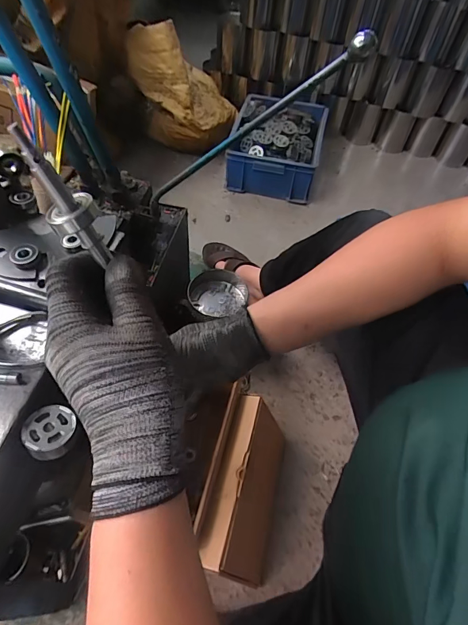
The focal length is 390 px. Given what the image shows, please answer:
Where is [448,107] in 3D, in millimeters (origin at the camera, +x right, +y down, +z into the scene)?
(808, -773, 1463)

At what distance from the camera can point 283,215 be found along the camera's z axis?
131.9 centimetres

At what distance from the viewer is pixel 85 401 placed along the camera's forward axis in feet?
0.742

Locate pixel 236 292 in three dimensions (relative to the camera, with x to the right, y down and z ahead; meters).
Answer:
(0.006, -0.044, 0.859)

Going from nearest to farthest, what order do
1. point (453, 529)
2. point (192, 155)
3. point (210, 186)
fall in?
point (453, 529) → point (210, 186) → point (192, 155)

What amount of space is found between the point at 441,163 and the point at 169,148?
1.103 metres

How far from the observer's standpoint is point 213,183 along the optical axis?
1368mm

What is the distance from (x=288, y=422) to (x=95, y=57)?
121.0cm

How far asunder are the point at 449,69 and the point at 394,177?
15.37 inches

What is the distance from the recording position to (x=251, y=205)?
132.9 cm

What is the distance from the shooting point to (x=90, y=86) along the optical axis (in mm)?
1054

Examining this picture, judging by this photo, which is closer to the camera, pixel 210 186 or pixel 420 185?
pixel 210 186

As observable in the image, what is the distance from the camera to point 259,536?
742 mm

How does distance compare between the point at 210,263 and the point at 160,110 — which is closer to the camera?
the point at 210,263

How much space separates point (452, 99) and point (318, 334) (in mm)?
1471

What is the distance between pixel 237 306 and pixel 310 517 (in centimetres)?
44.8

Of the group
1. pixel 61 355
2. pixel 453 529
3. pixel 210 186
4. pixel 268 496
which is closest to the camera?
pixel 61 355

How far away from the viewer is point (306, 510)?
77.3 cm

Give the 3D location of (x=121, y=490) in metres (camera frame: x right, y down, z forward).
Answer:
(-0.060, 0.096, 0.209)

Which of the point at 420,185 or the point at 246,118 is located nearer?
the point at 246,118

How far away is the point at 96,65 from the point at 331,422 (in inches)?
49.75

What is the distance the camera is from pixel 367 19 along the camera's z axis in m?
1.336

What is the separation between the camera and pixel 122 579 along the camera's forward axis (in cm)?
19.3
